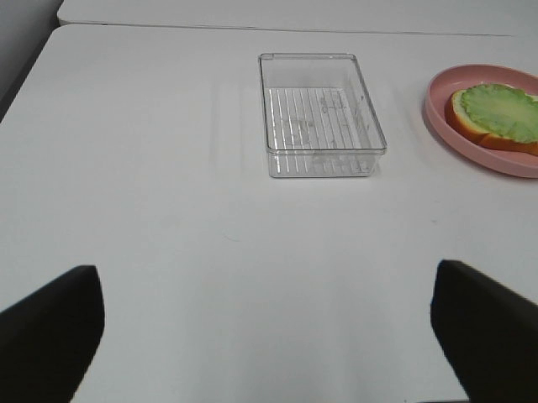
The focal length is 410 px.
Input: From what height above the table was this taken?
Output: about 13.8 inches
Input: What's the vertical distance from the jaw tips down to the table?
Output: about 9.4 inches
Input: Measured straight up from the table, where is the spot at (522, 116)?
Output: about 1.3 inches
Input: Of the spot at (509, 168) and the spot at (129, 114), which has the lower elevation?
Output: the spot at (129, 114)
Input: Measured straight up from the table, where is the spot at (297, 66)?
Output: about 1.2 inches
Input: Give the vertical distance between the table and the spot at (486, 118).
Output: about 1.3 inches
